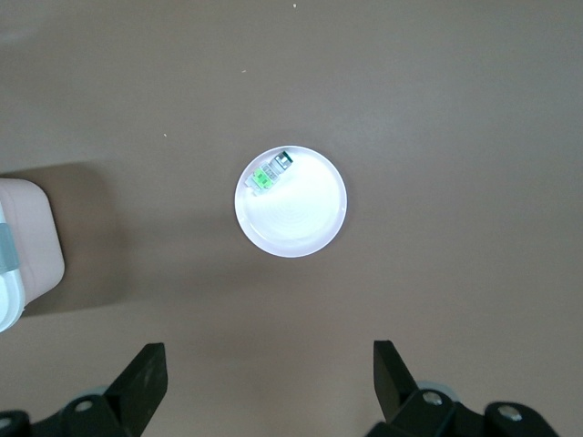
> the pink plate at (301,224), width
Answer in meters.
0.188 m
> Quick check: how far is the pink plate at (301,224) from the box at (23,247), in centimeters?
42.0 cm
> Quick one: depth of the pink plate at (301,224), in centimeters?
60.0 cm
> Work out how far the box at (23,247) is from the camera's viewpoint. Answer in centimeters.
50.9 cm
